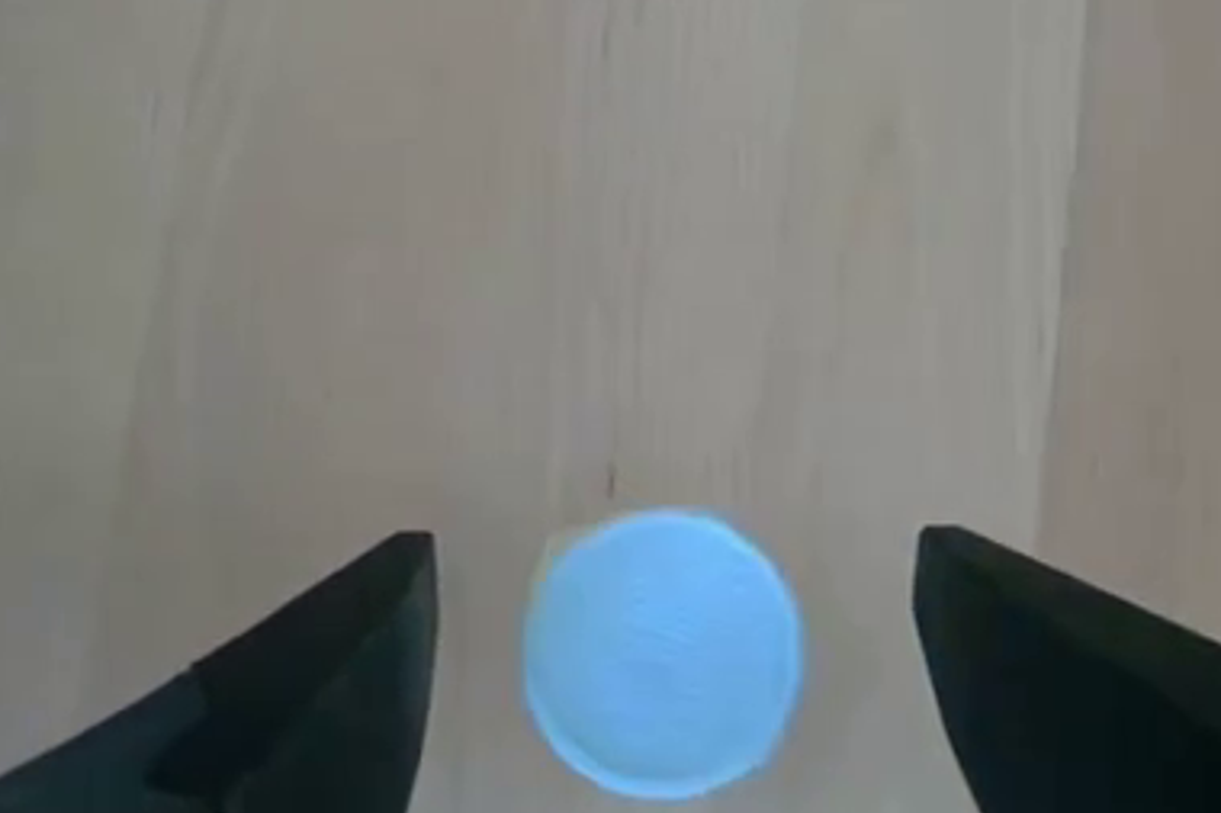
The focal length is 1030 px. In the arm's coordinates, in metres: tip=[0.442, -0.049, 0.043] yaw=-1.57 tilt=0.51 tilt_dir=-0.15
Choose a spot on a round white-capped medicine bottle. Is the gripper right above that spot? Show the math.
Round white-capped medicine bottle: pixel (663, 653)
Spot straight below the gripper: (693, 577)
Offset right in the image ≈ -0.005 m
Offset up in the image ≈ -0.006 m
Image right, in the arm's axes = (cos(yaw), sin(yaw)) = (cos(-1.57), sin(-1.57)) = (0.001, -1.000)
Image up, in the arm's axes = (-sin(yaw), cos(yaw)) = (1.000, 0.001)
Move = offset right * image right + offset up * image up = -0.005 * (0.001, -1.000) + (-0.006) * (1.000, 0.001) = (-0.006, 0.005) m
Goal = tip + move = (0.442, -0.049) + (-0.006, 0.005) = (0.436, -0.044) m
Length of the move = sqrt((-0.006)^2 + 0.005^2) = 0.008 m
Lined up (within 0.02 m)? 0.008 < 0.02, so yes
